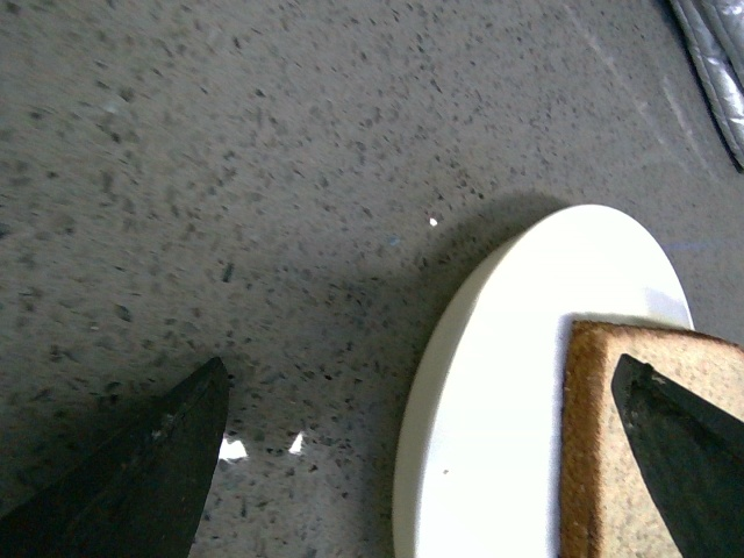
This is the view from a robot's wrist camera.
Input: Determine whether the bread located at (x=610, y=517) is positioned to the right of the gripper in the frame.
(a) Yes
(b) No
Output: (a) Yes
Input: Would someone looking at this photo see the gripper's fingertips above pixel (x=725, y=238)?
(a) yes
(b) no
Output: (b) no
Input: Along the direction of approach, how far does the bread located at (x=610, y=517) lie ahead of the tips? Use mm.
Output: 20 mm.
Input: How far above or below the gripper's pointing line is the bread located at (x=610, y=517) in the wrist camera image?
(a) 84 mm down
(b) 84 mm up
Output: (a) 84 mm down
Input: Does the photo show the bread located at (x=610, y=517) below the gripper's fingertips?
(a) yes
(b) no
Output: (a) yes
